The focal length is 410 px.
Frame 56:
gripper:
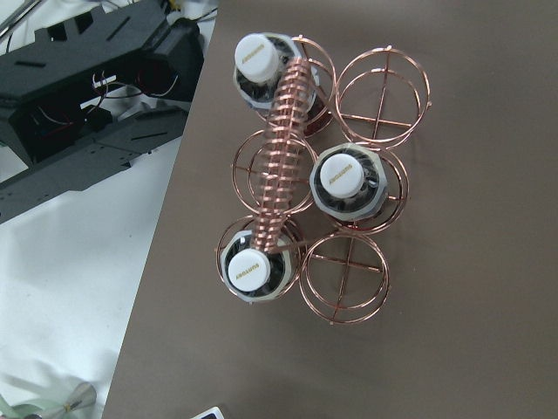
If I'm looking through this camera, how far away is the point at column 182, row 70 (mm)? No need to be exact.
Roughly 544 mm from the viewpoint.
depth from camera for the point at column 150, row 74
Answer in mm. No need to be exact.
It's roughly 554 mm from the lens.
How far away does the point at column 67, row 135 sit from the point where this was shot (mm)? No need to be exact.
It's roughly 577 mm from the lens.
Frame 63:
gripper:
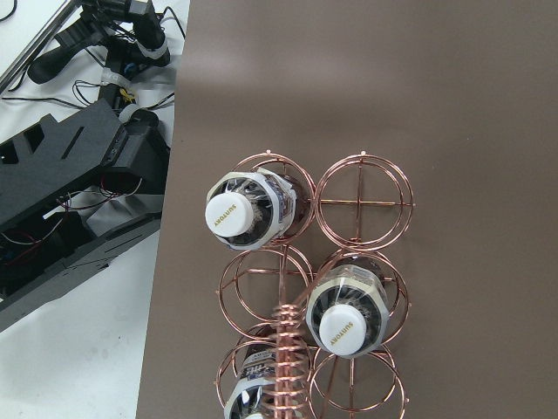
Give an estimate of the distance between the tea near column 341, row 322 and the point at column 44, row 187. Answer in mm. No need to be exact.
About 372 mm, straight-line.
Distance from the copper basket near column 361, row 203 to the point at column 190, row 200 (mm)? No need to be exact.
They're about 208 mm apart.
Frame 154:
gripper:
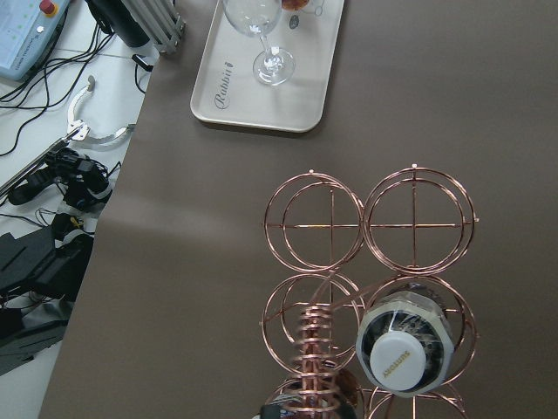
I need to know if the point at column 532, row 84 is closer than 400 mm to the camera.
No.
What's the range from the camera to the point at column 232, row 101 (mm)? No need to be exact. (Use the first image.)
I'd say 528 mm.
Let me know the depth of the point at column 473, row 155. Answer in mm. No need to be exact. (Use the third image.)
The point at column 473, row 155 sits about 565 mm away.
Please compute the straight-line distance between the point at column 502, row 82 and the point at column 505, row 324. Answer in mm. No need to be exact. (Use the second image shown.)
Close to 270 mm.
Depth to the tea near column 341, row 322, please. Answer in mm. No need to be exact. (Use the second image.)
It's about 288 mm away.
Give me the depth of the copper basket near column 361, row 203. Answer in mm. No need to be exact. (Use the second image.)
472 mm or so.
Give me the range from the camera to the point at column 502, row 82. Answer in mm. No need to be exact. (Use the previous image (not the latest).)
450 mm, roughly.
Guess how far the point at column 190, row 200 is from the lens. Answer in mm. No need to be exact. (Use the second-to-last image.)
Depth: 499 mm.
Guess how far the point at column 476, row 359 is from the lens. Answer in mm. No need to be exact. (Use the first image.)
It's roughly 477 mm from the lens.
